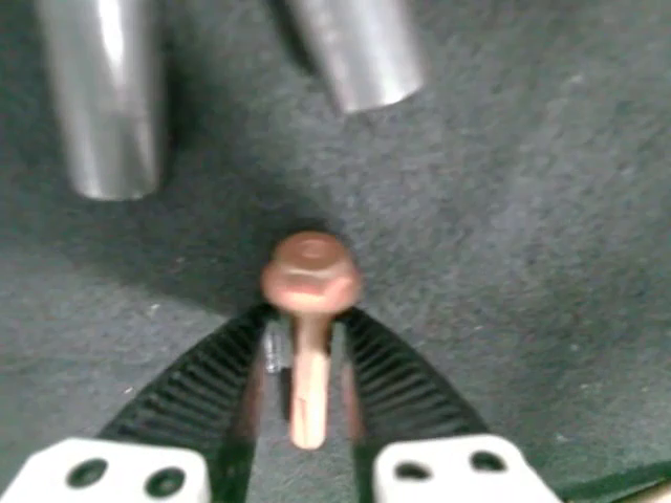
3D dist the spot at 387,305 to the spot at 314,289 ... 31 mm
range to the spot at 314,289 ... 96 mm
the spot at 563,242 depth value ... 107 mm
estimated depth of the spot at 425,224 ... 105 mm
the spot at 387,305 depth from viewpoint ... 120 mm
